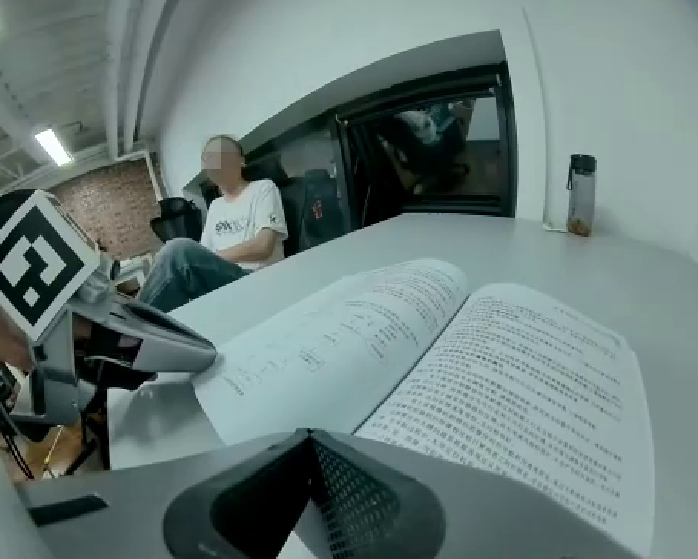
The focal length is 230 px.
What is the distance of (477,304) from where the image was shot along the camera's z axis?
219 mm

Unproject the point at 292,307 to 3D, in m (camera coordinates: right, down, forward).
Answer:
(-0.071, 0.035, 0.284)

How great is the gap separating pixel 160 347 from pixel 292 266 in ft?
1.13

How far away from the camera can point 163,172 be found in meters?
2.90

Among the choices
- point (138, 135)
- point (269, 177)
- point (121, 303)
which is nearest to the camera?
point (121, 303)

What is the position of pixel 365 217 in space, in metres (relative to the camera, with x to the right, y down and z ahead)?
(0.115, -0.409, 1.542)

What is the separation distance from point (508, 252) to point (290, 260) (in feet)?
1.43

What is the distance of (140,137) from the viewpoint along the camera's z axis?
8.582 ft

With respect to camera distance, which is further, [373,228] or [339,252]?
[373,228]

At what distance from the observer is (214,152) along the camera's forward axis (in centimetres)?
86.9

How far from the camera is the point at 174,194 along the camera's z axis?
285.3 centimetres

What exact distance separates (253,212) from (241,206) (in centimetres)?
7.7

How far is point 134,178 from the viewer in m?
2.82

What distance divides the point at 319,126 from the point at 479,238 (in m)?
1.35

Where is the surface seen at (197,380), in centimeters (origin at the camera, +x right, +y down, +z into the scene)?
(-13.6, 8.9, 16.7)

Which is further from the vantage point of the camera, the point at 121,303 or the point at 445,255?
the point at 445,255

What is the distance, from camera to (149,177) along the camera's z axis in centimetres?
299.2

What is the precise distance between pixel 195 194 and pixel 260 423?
11.160 feet

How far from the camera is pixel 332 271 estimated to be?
1.319ft

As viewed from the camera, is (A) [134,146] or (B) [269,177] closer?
(B) [269,177]

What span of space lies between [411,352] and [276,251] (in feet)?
2.97

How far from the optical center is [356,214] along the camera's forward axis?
1.49 metres

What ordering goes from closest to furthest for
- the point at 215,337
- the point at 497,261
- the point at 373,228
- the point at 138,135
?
the point at 215,337, the point at 497,261, the point at 373,228, the point at 138,135
